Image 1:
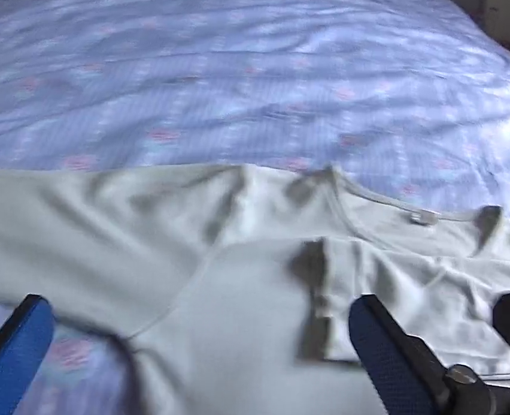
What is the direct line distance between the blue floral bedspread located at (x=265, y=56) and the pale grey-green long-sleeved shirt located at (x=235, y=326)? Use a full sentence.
The actual distance between the blue floral bedspread located at (x=265, y=56) and the pale grey-green long-sleeved shirt located at (x=235, y=326) is close to 31.0 centimeters.

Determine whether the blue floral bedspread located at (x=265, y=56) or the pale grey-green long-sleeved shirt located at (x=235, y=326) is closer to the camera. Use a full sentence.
Comparing how far the blue floral bedspread located at (x=265, y=56) and the pale grey-green long-sleeved shirt located at (x=235, y=326) are from the camera, the nearer is the pale grey-green long-sleeved shirt.

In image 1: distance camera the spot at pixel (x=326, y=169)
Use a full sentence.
The spot at pixel (x=326, y=169) is at a depth of 26.5 centimeters.

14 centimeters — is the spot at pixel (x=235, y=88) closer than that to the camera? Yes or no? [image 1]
No

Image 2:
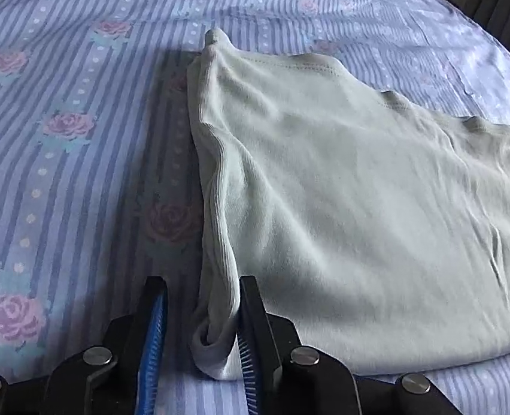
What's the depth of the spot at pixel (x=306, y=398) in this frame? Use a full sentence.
The camera is separated from the spot at pixel (x=306, y=398) by 7.1 centimeters.

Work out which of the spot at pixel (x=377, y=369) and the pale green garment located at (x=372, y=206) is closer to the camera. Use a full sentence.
Depth-wise, of the spot at pixel (x=377, y=369) and the pale green garment located at (x=372, y=206), the nearer is the spot at pixel (x=377, y=369).

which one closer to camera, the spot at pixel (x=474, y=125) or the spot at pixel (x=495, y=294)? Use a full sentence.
Depth-wise, of the spot at pixel (x=474, y=125) and the spot at pixel (x=495, y=294), the nearer is the spot at pixel (x=495, y=294).

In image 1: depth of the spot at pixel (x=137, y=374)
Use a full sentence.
The camera is separated from the spot at pixel (x=137, y=374) by 15.9 centimeters.

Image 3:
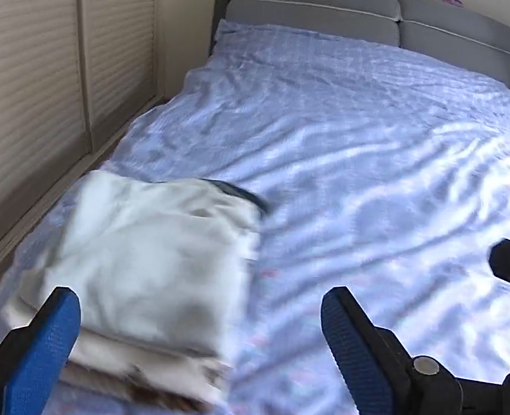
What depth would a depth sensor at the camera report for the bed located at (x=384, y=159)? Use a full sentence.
The distance between the lens and the bed located at (x=384, y=159) is 68.2 centimeters.

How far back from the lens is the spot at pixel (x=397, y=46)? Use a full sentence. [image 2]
The distance between the lens and the spot at pixel (x=397, y=46) is 32.7 centimeters.

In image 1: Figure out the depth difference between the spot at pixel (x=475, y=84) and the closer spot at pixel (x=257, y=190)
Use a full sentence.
The front-to-back separation from the spot at pixel (x=257, y=190) back to the spot at pixel (x=475, y=84) is 29.9 centimeters.

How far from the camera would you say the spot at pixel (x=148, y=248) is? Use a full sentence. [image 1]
Looking through the camera, the spot at pixel (x=148, y=248) is about 20.8 centimeters away.

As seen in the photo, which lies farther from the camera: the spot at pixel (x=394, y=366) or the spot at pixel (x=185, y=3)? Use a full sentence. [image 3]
Between the spot at pixel (x=394, y=366) and the spot at pixel (x=185, y=3), the one lying at greater depth is the spot at pixel (x=185, y=3).

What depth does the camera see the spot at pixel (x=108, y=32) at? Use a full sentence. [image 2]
The depth at the spot at pixel (x=108, y=32) is 19.2 centimeters.

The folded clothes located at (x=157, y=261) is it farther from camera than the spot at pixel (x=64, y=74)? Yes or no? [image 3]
No

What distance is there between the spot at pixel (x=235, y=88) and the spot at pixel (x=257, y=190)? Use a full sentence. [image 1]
The distance separating the spot at pixel (x=235, y=88) and the spot at pixel (x=257, y=190) is roughly 13.4 centimeters.

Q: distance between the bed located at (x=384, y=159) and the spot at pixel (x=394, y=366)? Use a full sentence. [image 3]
The actual distance between the bed located at (x=384, y=159) and the spot at pixel (x=394, y=366) is close to 65.5 centimeters.

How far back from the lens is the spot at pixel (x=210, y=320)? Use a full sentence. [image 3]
The z-distance from the camera to the spot at pixel (x=210, y=320) is 25.2 centimeters.

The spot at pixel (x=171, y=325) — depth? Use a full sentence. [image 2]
By my estimate, the spot at pixel (x=171, y=325) is 11.2 centimeters from the camera.

